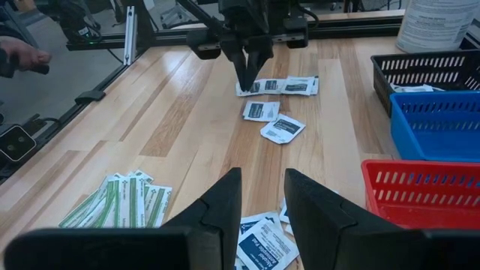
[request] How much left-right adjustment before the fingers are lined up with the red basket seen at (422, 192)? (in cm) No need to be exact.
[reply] Right 17 centimeters
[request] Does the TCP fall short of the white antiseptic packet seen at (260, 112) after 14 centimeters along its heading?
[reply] Yes
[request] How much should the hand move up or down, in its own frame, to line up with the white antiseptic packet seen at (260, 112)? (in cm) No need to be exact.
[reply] Down 5 centimeters
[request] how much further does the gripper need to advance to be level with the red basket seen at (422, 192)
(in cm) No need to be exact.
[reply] ~10 centimeters
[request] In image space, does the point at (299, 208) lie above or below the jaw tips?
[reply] Below
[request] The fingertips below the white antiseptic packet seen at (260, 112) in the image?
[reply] Yes
